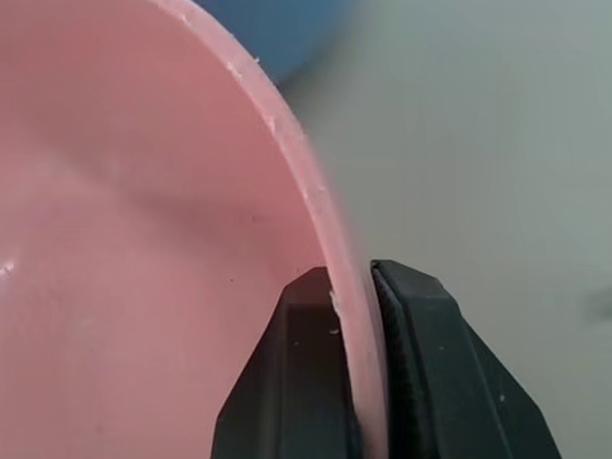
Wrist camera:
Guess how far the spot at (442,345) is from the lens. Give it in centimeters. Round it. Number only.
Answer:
7
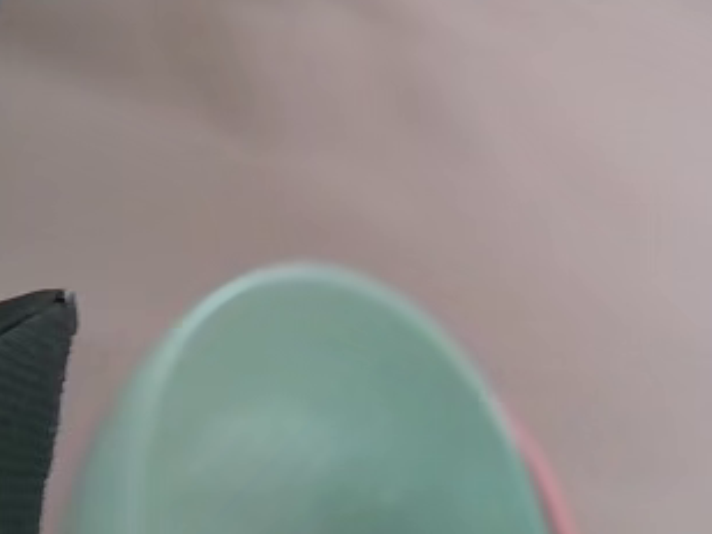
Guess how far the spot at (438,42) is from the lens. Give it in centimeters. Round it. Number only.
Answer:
38
